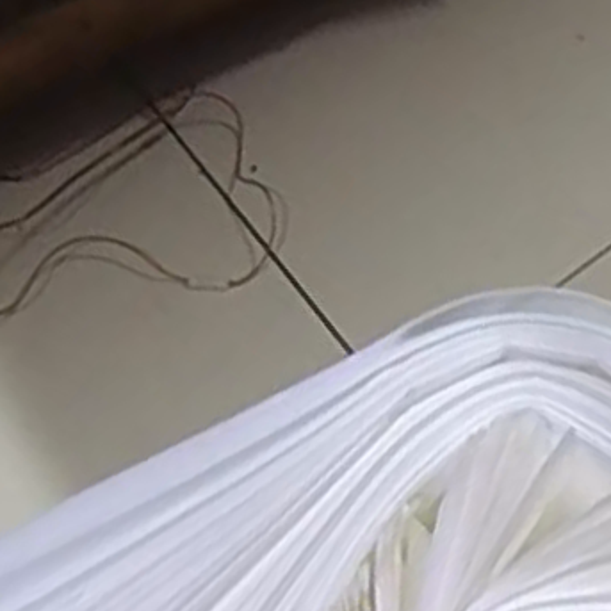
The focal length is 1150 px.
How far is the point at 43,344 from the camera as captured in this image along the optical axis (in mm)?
629

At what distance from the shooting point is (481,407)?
235 mm

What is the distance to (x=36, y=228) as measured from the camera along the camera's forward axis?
0.65 metres

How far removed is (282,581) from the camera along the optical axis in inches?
8.91

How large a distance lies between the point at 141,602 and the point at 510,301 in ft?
0.32

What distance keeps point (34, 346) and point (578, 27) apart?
365mm

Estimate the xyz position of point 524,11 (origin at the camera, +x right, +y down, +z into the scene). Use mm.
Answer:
(134, -180, 690)

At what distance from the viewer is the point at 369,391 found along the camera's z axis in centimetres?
23.8

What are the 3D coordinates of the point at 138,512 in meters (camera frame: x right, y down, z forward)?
(-0.033, 0.041, 0.238)

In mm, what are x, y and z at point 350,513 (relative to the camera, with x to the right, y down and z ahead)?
(9, 41, 230)

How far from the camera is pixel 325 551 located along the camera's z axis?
0.23 m

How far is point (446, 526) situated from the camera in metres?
0.22

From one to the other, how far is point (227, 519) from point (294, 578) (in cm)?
1.8

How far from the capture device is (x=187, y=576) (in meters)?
0.23

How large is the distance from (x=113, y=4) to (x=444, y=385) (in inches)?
15.50

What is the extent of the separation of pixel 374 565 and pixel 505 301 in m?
0.06

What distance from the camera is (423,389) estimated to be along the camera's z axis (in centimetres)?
23.8

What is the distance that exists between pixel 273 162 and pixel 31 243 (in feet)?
0.46
